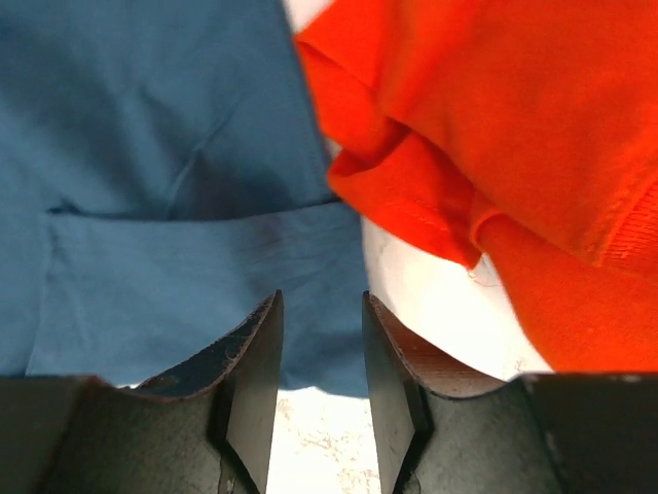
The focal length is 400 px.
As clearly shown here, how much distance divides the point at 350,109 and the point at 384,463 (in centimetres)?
13.9

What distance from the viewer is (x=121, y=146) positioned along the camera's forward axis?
191mm

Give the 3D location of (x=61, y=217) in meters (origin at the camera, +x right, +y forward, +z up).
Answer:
(-0.126, 0.188, 0.014)

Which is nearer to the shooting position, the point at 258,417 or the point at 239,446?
the point at 239,446

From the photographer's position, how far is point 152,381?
0.242 feet

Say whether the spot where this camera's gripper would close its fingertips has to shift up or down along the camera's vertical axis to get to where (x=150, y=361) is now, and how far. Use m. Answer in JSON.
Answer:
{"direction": "down", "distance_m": 0.040}

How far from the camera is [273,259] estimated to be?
0.626ft

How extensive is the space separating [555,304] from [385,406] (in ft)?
0.227

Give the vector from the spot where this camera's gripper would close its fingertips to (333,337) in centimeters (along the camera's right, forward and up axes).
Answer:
(0.5, 5.5, -2.4)

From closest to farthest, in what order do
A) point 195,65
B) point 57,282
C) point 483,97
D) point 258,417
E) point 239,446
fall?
point 239,446, point 258,417, point 483,97, point 195,65, point 57,282

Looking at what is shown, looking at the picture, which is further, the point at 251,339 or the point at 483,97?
the point at 483,97

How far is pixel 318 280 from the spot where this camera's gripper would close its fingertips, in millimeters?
50

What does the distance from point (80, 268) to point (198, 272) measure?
0.220ft

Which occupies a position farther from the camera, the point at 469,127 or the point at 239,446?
the point at 469,127

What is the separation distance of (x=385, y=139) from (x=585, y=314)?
0.325 feet

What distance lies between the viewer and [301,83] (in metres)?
0.183

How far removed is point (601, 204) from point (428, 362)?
0.199ft

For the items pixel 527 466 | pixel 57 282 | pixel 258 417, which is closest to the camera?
pixel 527 466

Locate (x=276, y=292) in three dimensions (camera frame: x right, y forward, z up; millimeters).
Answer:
(-20, 159, -18)

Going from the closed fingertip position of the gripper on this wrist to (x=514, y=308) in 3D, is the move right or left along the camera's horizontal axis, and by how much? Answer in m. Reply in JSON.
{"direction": "right", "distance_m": 0.067}

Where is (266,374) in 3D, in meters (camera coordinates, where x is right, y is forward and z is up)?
(-0.016, 0.105, -0.033)

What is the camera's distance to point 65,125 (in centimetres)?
18.4

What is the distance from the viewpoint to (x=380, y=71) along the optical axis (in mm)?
163

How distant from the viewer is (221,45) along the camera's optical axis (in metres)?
0.182

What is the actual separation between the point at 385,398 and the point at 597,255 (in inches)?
2.59

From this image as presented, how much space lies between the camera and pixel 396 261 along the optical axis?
206mm

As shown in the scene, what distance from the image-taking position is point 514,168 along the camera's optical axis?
0.381 feet
